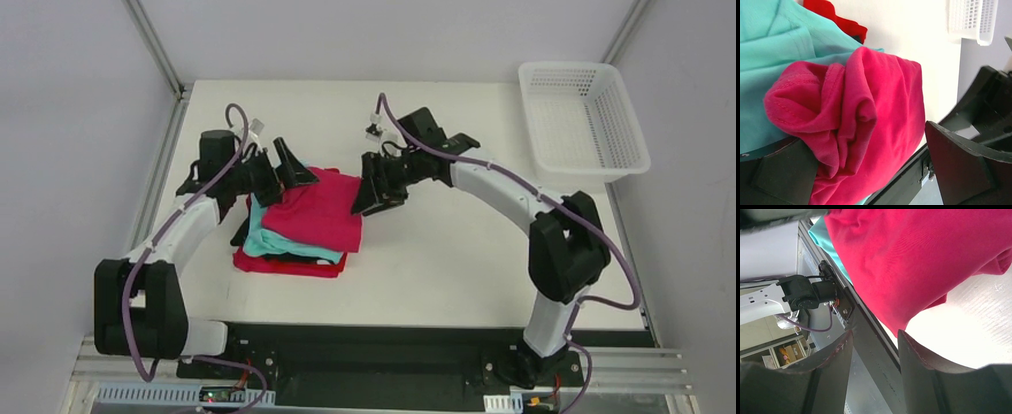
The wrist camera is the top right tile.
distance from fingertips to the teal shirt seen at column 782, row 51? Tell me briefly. Something like 9.9 cm.
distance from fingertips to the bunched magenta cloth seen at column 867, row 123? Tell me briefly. Something like 3.4 cm.
